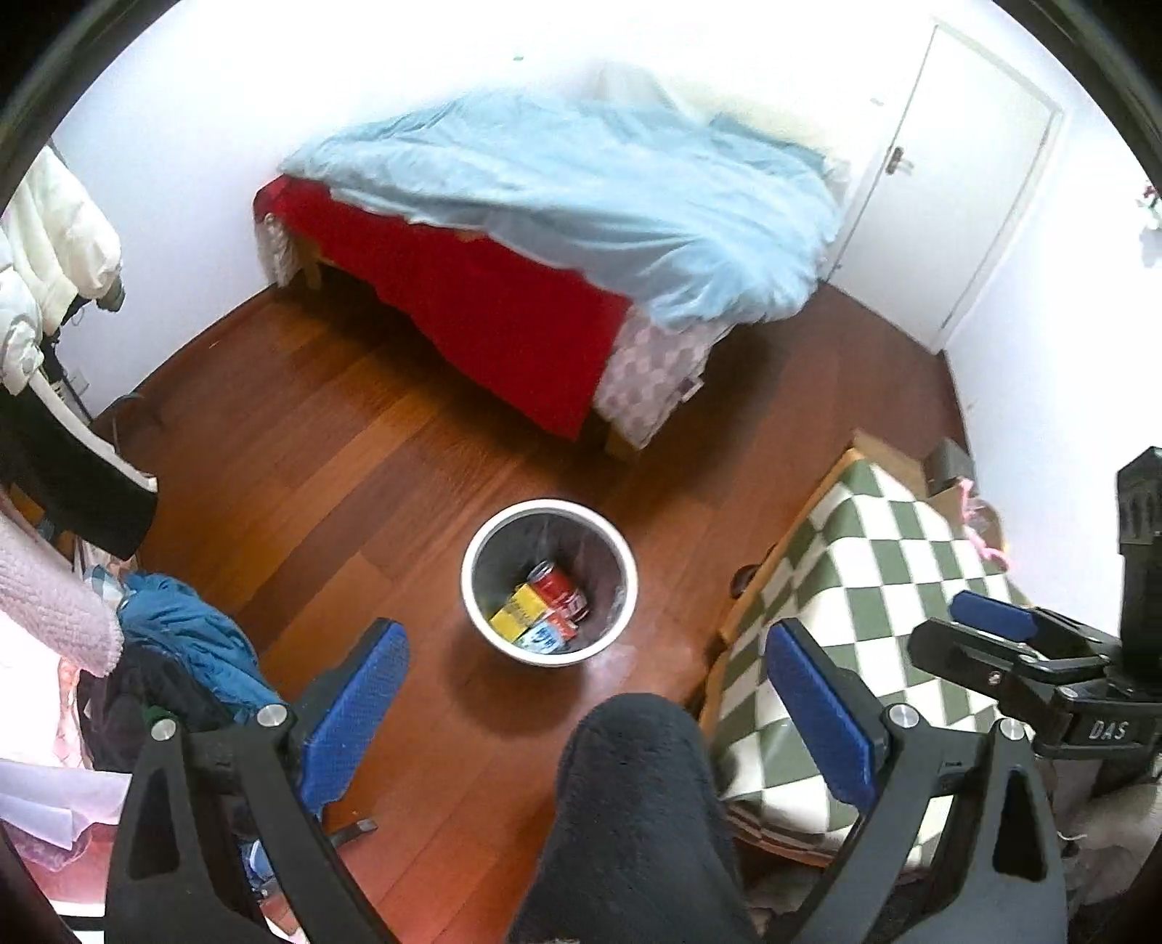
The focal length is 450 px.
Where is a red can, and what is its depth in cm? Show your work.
Position in the image: (550, 582)
Edges: (535, 566), (583, 617)
Size in the image = √((583 − 535)² + (617 − 566)²) = 70 px
Actual size ≈ 11.9 cm
Distance from the camera = focal length × actual size ÷ size in the image = 450 × 11.9 ÷ 70 = 76.5 cm
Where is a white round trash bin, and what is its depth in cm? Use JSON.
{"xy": [522, 536], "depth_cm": 68.8}
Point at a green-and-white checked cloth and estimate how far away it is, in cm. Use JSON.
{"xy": [873, 562], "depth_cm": 50.8}
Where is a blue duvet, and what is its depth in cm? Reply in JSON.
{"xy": [675, 214], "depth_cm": 62.3}
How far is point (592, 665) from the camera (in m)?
0.793
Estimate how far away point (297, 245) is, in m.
1.142
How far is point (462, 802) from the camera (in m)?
0.606
